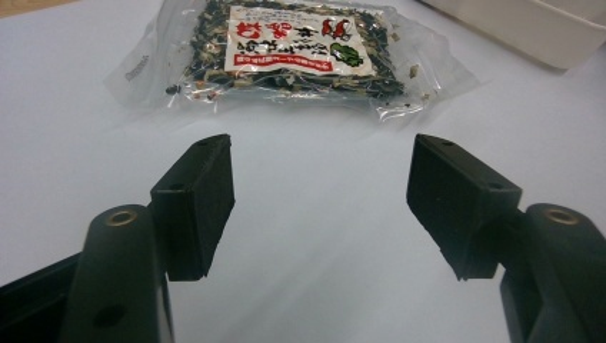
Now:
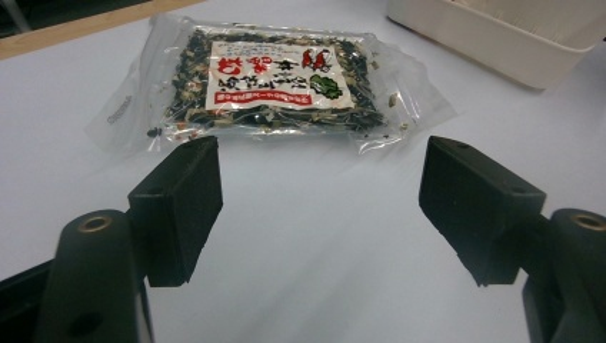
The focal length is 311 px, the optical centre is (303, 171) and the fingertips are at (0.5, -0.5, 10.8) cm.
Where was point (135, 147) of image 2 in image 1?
[153, 104]
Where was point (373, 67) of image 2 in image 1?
[394, 39]
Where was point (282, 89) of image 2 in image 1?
[302, 54]
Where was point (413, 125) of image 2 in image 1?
[435, 95]
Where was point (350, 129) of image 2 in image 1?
[371, 96]
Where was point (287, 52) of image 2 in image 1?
[307, 19]
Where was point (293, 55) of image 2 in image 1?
[313, 23]
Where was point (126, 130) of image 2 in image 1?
[144, 88]
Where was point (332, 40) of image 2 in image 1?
[352, 11]
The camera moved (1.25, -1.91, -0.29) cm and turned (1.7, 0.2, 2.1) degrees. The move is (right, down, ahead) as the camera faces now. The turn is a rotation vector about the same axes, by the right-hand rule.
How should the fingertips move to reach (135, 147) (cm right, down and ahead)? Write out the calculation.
Match in image 1: (153, 104)
Lens distortion: small
Without the rotation = (153, 104) rotated by (-1.7, -0.2, -2.1) degrees = (150, 119)
Shift in y = 119 - 147 = -28 px
Pixels from centre = 119 - 171 = -52 px
Depth = (focal length * move down - pixels from centre * move ahead) / shift = (311 * (-1.91) - (-52) * (-0.29)) / (-28) = (-594.01 - 15.08) / (-28) = -609.09 / (-28) = 21.8 cm
Right of the camera = (x - centre x) * depth / focal length = (135 - 303) * 21.8 / 311 = -11.8 cm
Down from the camera = (y - centre y) * depth / focal length = (147 - 171) * 21.8 / 311 = -1.7 cm
From the fingertips = (right, down, depth) - fingertips = (-11.8, -1.7, 21.8) - (0.5, -0.5, 10.8) = (-12.3, -1.2, 11.0) cm
If I closed now, would that point be between the fingertips? no
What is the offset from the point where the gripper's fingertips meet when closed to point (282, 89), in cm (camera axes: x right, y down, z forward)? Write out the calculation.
Match in image 1: (302, 54)
Lens distortion: small
Without the rotation = (302, 54) rotated by (-1.7, -0.2, -2.1) degrees = (297, 65)
Shift in y = 65 - 89 = -24 px
Pixels from centre = 65 - 171 = -106 px
Depth = (focal length * move down - pixels from centre * move ahead) / shift = (311 * (-1.91) - (-106) * (-0.29)) / (-24) = (-594.01 - 30.74) / (-24) = -624.75 / (-24) = 26.0 cm
Right of the camera = (x - centre x) * depth / focal length = (282 - 303) * 26.0 / 311 = -1.8 cm
Down from the camera = (y - centre y) * depth / focal length = (89 - 171) * 26.0 / 311 = -6.9 cm
From the fingertips = (right, down, depth) - fingertips = (-1.8, -6.9, 26.0) - (0.5, -0.5, 10.8) = (-2.3, -6.4, 15.2) cm
If I closed now, would that point be between the fingertips? no
